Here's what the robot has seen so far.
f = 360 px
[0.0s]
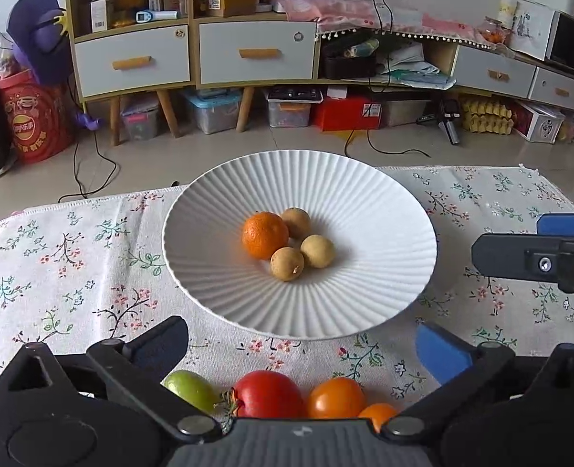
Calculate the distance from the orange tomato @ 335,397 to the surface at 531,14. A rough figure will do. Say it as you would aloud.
one hundred seventy centimetres
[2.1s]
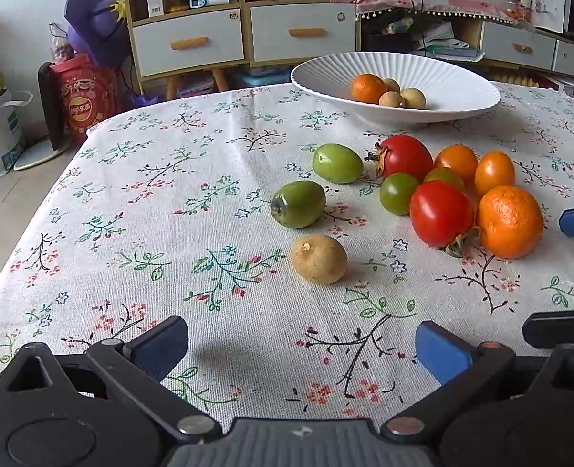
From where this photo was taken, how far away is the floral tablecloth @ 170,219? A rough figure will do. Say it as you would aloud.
twenty-two centimetres
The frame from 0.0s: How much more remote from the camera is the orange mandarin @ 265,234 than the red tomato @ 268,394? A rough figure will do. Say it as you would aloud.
nine centimetres
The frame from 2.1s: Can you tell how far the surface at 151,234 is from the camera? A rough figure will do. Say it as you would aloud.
twenty-one centimetres
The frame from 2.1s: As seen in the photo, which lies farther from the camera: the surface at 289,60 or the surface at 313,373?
the surface at 289,60
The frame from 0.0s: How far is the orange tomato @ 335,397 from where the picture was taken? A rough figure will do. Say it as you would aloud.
eighteen centimetres
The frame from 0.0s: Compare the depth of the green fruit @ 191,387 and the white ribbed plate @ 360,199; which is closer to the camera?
the green fruit
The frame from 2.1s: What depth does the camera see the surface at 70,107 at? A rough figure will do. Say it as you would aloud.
one hundred five centimetres
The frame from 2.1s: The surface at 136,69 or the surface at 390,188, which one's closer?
the surface at 390,188
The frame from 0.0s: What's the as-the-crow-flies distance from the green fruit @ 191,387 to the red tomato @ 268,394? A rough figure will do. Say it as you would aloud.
five centimetres
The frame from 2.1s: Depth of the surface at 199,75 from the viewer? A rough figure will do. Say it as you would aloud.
one hundred twelve centimetres
